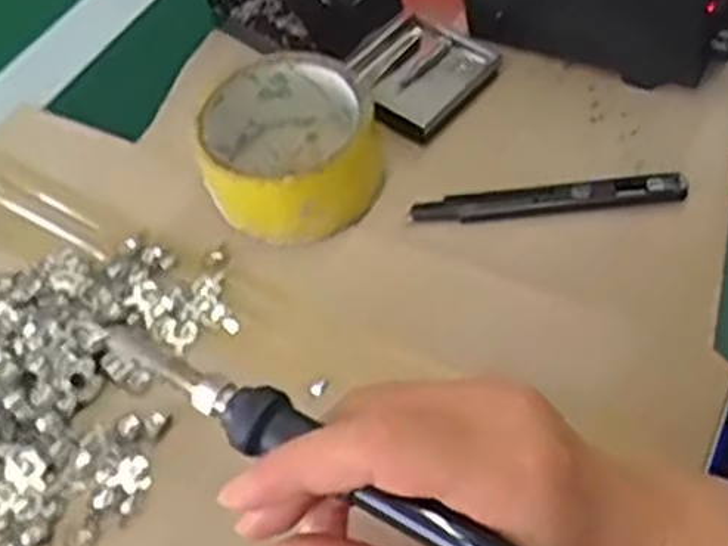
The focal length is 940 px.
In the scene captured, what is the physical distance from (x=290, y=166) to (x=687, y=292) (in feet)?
0.707

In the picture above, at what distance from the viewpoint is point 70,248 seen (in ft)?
1.601

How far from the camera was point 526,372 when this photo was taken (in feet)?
1.351

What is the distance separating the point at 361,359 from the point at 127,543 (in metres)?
0.116

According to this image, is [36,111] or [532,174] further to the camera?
[36,111]

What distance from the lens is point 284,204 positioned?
0.454 meters

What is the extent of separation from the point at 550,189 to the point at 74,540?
0.847ft

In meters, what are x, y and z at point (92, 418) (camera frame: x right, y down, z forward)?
(-0.112, 0.060, 0.434)

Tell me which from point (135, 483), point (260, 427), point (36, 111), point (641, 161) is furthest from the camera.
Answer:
point (36, 111)

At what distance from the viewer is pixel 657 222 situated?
1.479 ft

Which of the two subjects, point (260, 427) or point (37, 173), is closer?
point (260, 427)

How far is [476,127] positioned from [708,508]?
0.240m

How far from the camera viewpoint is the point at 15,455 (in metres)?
0.429

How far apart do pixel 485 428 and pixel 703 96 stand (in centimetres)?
28.2

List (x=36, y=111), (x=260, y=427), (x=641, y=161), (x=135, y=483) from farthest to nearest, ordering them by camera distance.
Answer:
(x=36, y=111)
(x=641, y=161)
(x=135, y=483)
(x=260, y=427)

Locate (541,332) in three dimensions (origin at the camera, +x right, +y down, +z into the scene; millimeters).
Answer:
(80, 27, 422)

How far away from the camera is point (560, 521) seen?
0.290 metres

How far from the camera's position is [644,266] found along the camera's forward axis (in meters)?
0.436

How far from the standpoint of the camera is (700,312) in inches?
16.51

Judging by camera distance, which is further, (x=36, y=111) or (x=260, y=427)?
(x=36, y=111)

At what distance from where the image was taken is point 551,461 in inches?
11.67

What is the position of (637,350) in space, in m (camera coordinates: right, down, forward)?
(0.123, 0.035, 0.412)

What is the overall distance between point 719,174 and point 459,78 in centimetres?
15.3
